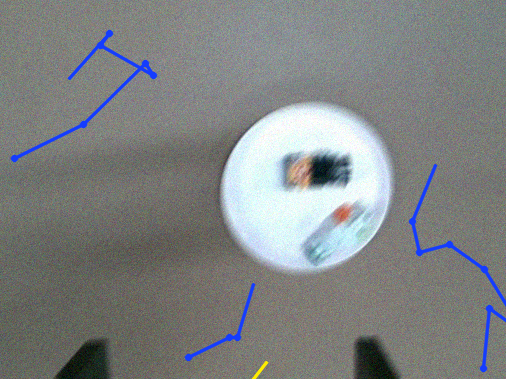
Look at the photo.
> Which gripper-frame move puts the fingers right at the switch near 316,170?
Right by 7.4 cm, up by 5.2 cm and forward by 28.3 cm
